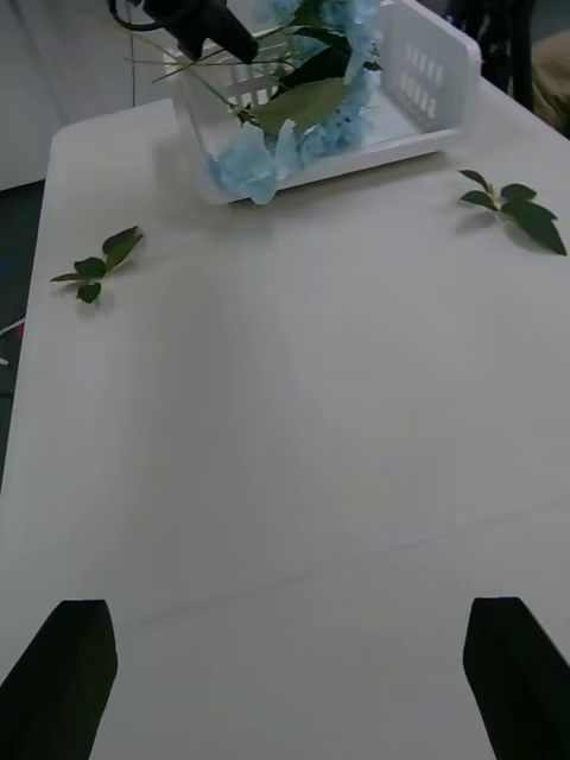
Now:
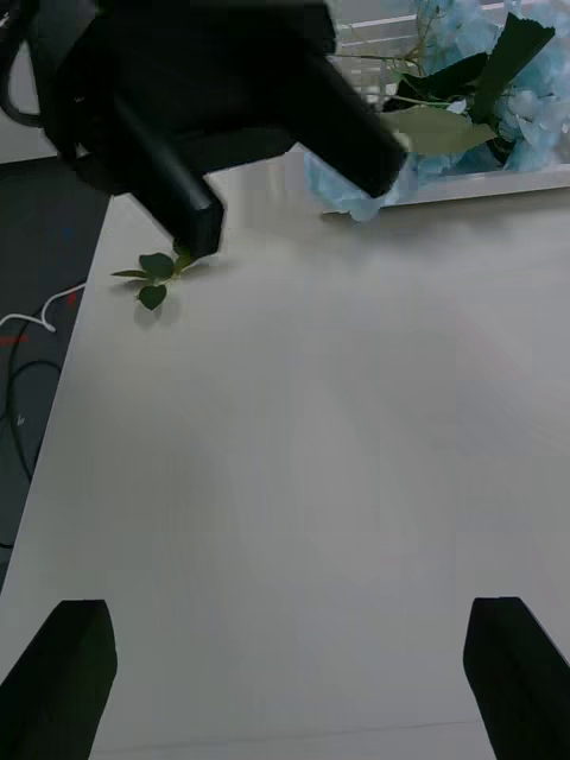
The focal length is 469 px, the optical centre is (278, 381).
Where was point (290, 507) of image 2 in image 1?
[224, 432]
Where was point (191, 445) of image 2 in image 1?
[139, 403]
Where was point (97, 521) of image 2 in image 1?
[69, 474]
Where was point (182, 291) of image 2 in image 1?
[114, 287]
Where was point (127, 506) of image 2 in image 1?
[92, 458]
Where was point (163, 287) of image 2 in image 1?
[98, 285]
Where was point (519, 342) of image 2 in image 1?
[394, 279]
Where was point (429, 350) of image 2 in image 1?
[324, 297]
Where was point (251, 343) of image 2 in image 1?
[179, 317]
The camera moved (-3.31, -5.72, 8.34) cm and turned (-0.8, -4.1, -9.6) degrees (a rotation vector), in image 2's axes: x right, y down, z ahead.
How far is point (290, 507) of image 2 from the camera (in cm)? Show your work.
Match in image 1: (224, 432)
Lens distortion: small
With the camera's turn undone = (224, 432) rotated by (0.8, 4.1, 9.6) degrees = (251, 418)
Disparity in y = 418 - 507 = -89 px
Pixels from centre = 418 - 381 = 37 px
Depth = (focal length * move down - pixels from centre * move ahead) / disparity = (469 * (-5.72) - 37 * 8.34) / (-89) = (-2682.68 - 308.58) / (-89) = -2991.26 / (-89) = 33.6 cm
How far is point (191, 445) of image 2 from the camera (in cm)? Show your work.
Match in image 1: (139, 403)
Lens distortion: small
With the camera's turn undone = (139, 403) rotated by (0.8, 4.1, 9.6) degrees = (174, 376)
Disparity in y = 376 - 445 = -69 px
Pixels from centre = 376 - 381 = -5 px
Depth = (focal length * move down - pixels from centre * move ahead) / disparity = (469 * (-5.72) - (-5) * 8.34) / (-69) = (-2682.68 - (-41.7)) / (-69) = -2640.98 / (-69) = 38.3 cm
